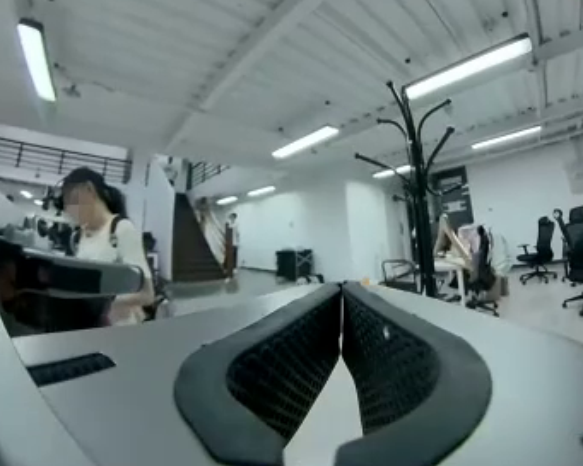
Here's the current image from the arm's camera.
The z-distance from the camera to pixel <368, 86> is 8.4 ft.
From the rack @ <421, 183> to pixel <323, 40> it is 6.2 ft.
Checking the rack @ <421, 183> against pixel <450, 268>, the one with less depth is the rack @ <421, 183>.
Seen from the camera, pixel <429, 77> lies at a depth of 5.7 ft.
As far as I can tell, pixel <414, 287> is 11.0 ft from the camera.
